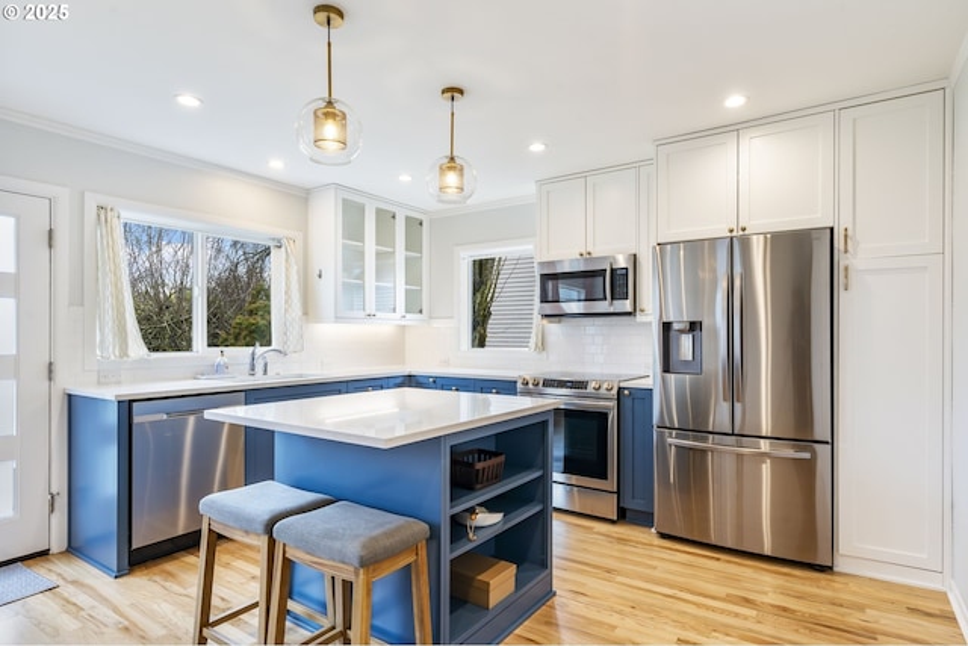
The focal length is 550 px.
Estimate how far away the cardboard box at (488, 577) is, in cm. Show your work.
Endpoints: (451, 581), (516, 581)
Real span ≈ 27.3 cm
Span in pixels = 516 - 451 = 65 px
Depth = focal length * real span / span in pixels = 550 * 27.3 / 65 = 231.0 cm
